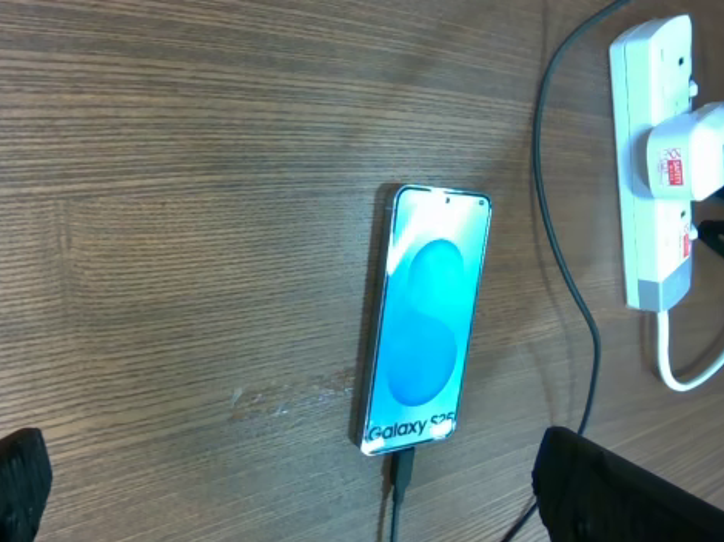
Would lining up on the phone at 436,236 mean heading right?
yes
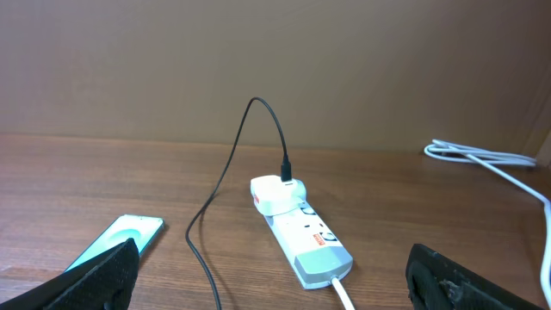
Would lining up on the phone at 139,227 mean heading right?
no
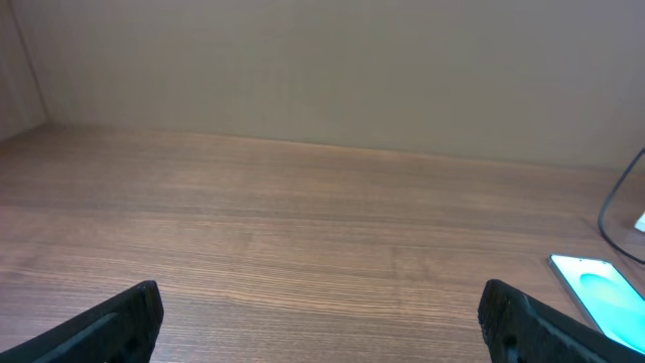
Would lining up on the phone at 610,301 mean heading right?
yes
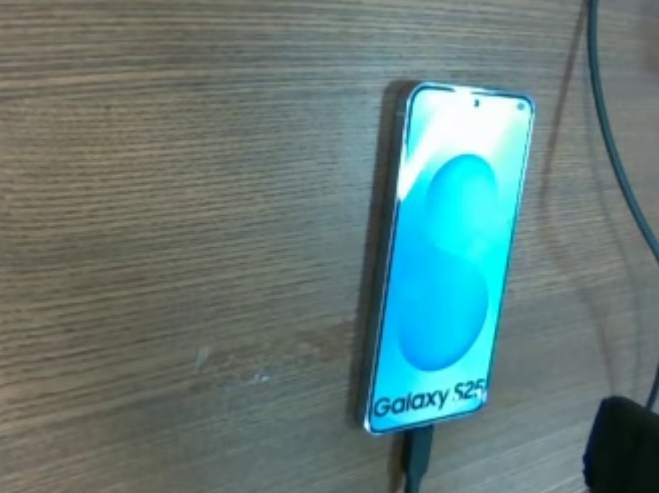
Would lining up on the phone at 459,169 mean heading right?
yes
